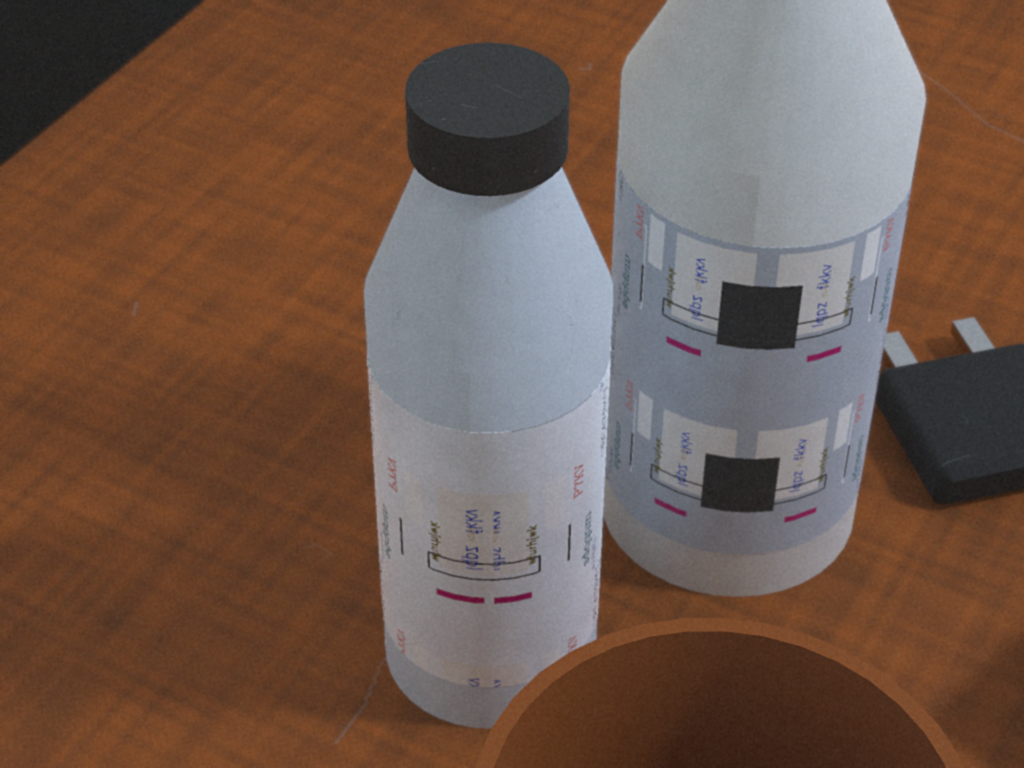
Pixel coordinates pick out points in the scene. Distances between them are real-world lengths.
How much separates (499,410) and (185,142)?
0.856 feet

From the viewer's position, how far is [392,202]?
59.9 centimetres

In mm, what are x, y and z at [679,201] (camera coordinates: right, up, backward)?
(34, 37, -415)

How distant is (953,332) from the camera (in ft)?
1.80

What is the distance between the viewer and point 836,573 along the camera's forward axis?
493 millimetres

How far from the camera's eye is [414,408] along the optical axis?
39.7 centimetres

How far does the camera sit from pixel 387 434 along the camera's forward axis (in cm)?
41.0

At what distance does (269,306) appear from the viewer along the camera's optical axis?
565 millimetres

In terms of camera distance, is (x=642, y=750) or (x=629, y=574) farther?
(x=629, y=574)

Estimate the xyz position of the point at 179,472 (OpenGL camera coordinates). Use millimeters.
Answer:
(-85, -23, -517)

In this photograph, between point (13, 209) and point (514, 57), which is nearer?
point (514, 57)

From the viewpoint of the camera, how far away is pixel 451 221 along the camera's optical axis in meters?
0.37

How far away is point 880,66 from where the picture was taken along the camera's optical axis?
0.40 meters

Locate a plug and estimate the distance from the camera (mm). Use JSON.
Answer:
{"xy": [958, 414], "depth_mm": 515}

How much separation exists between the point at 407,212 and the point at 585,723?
0.332 feet

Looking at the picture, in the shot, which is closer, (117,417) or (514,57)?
(514,57)

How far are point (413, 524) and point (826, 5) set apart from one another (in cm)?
13.3

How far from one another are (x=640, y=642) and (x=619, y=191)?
12.2cm
